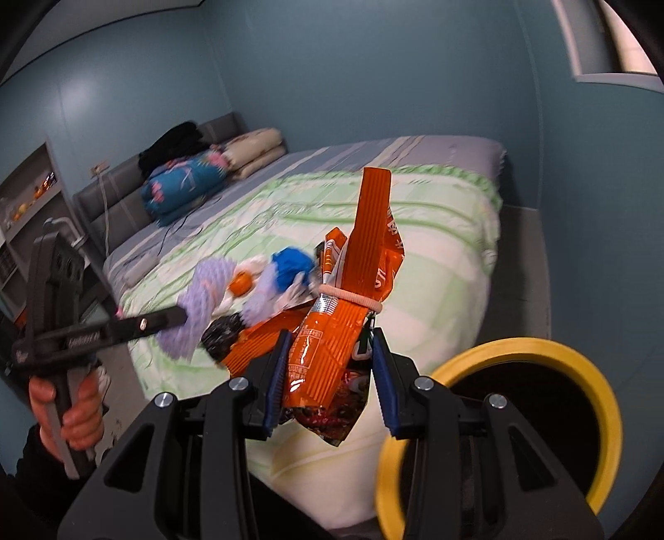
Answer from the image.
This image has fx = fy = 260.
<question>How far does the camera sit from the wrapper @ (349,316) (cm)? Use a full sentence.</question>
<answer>In this image, the depth of the wrapper @ (349,316) is roughly 11.2cm.</answer>
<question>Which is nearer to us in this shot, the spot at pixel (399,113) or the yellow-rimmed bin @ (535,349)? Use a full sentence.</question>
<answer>Between the spot at pixel (399,113) and the yellow-rimmed bin @ (535,349), the lens is nearest to the yellow-rimmed bin @ (535,349).</answer>
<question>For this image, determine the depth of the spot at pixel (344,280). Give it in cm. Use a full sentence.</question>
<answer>The z-distance from the camera to the spot at pixel (344,280) is 11.9cm.</answer>
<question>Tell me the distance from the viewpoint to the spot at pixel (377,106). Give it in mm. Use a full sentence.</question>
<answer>The distance from the camera to the spot at pixel (377,106) is 1490mm.</answer>
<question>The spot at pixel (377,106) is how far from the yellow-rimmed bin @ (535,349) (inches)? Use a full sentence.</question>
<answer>The straight-line distance between the yellow-rimmed bin @ (535,349) and the spot at pixel (377,106) is 69.8in.</answer>
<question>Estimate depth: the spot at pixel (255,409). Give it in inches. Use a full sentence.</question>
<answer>Measured from the camera, the spot at pixel (255,409) is 2.7in away.</answer>
